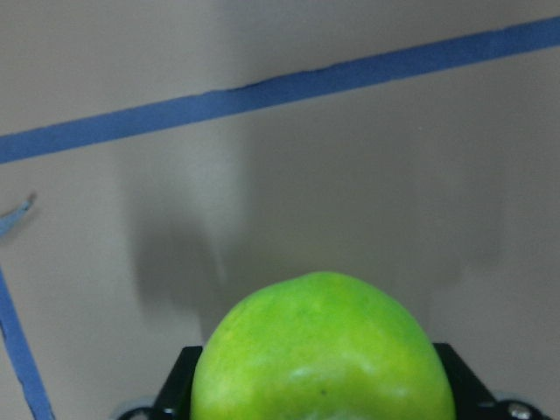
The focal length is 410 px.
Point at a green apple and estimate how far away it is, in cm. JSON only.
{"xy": [318, 346], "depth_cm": 12.2}
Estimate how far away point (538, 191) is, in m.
0.156
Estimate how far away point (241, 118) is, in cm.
15.2
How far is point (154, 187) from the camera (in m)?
0.158
